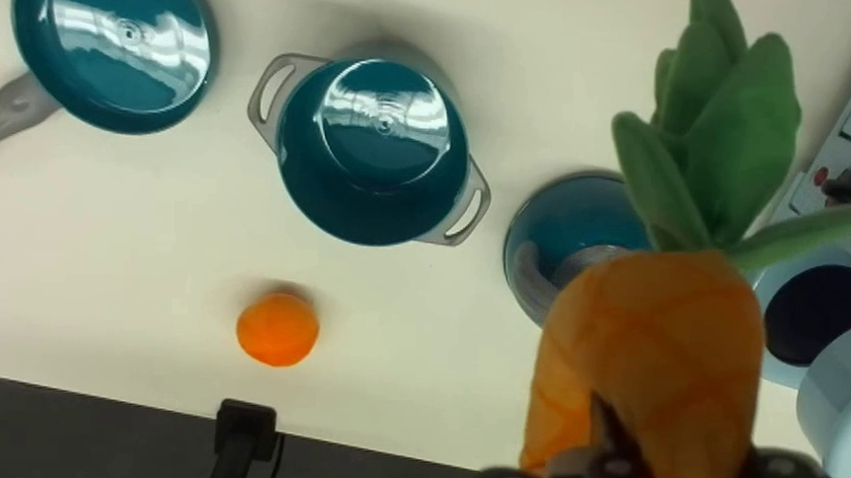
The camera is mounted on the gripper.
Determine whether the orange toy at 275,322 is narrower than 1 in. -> no
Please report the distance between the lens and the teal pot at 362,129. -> 19.9 in
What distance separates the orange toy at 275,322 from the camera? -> 21.4 in
